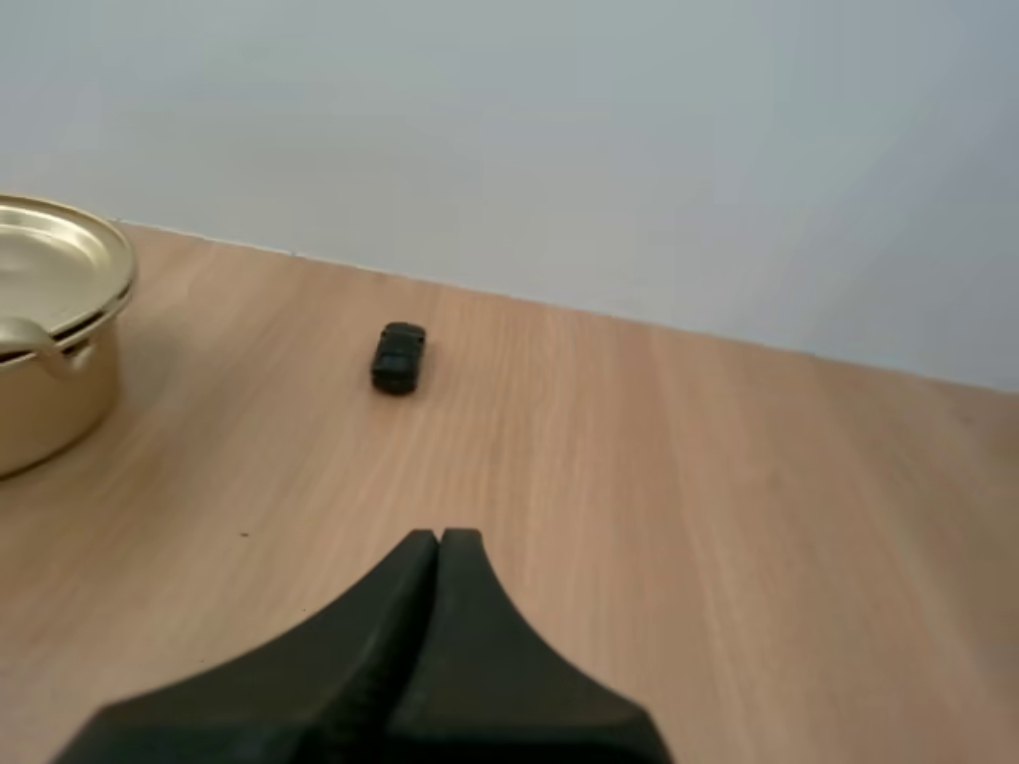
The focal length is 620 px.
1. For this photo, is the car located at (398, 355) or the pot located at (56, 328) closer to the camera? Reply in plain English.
The nearer to the camera, of the car located at (398, 355) and the pot located at (56, 328), is the pot.
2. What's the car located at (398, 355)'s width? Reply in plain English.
The car located at (398, 355) has a width of 2.7 centimeters.
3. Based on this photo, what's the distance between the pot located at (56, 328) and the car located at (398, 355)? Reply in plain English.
The car located at (398, 355) lies at a distance from the pot located at (56, 328) of about 16.6 centimeters.
